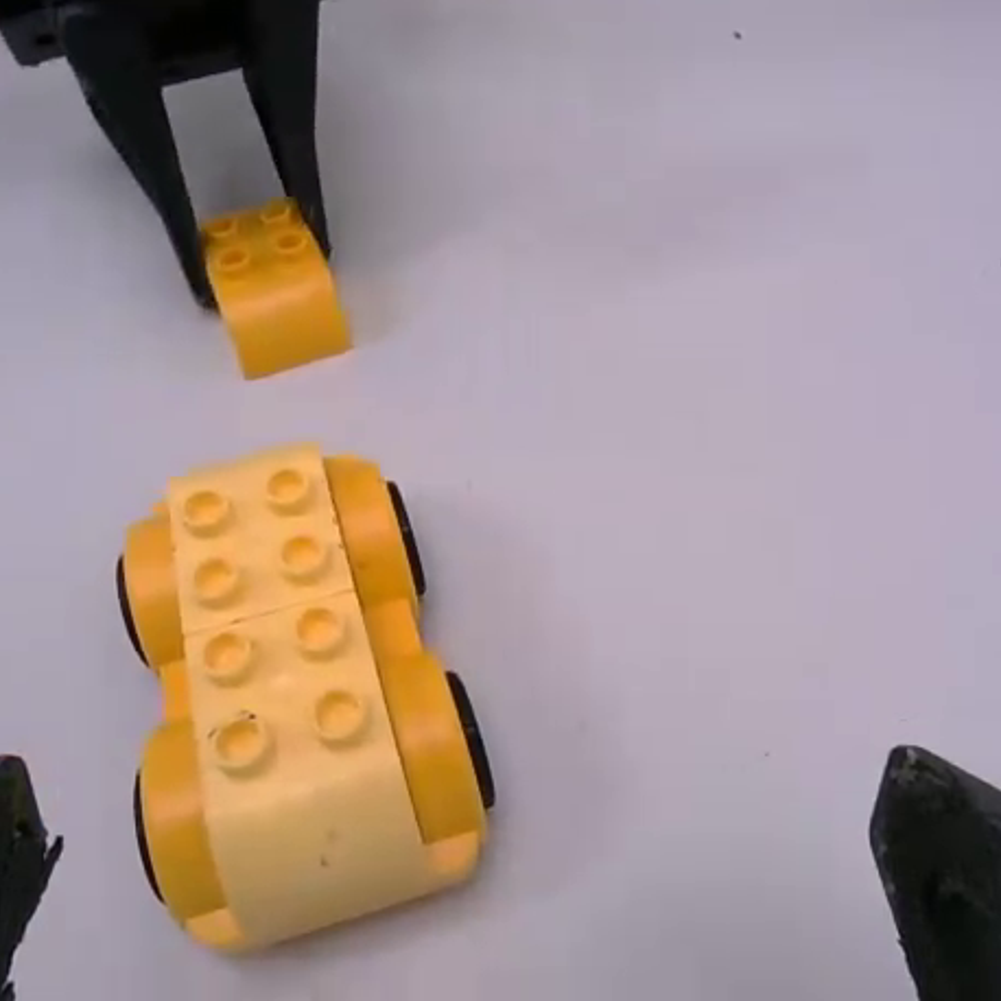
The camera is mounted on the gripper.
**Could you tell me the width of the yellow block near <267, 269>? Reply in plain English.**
From the image, the width of the yellow block near <267, 269> is estimated at 3.1 centimetres.

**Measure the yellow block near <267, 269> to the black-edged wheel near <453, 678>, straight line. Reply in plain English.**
The actual distance between the yellow block near <267, 269> and the black-edged wheel near <453, 678> is close to 13.4 centimetres.

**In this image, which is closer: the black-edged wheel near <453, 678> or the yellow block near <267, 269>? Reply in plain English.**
Out of the black-edged wheel near <453, 678> and the yellow block near <267, 269>, closest to the camera is the black-edged wheel.

